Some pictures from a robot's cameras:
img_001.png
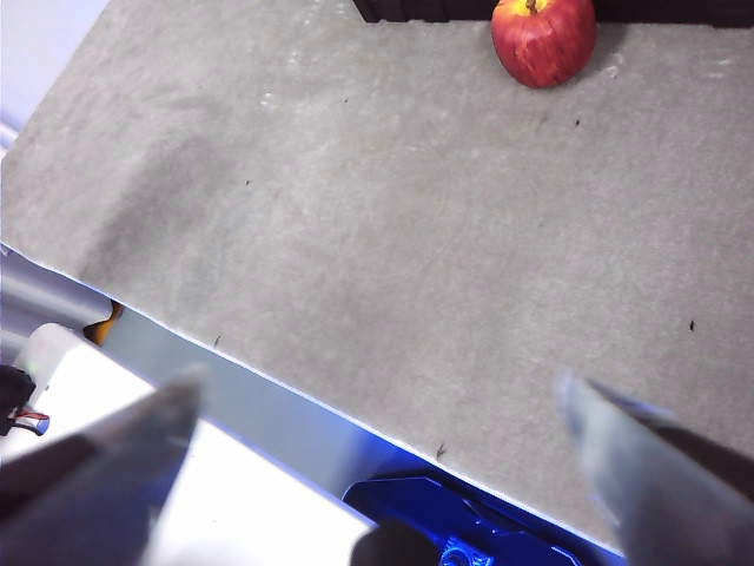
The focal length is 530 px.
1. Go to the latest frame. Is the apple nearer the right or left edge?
right
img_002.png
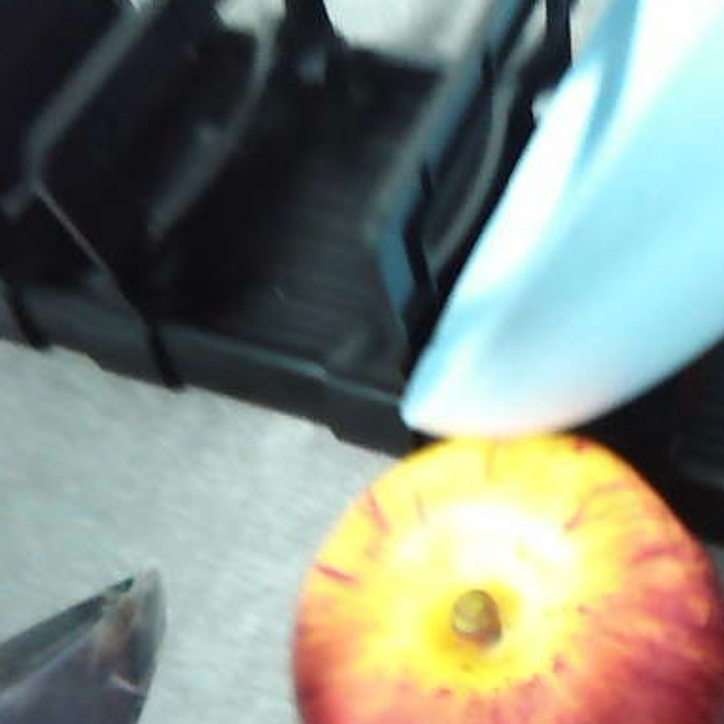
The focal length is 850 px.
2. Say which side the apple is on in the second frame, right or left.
right
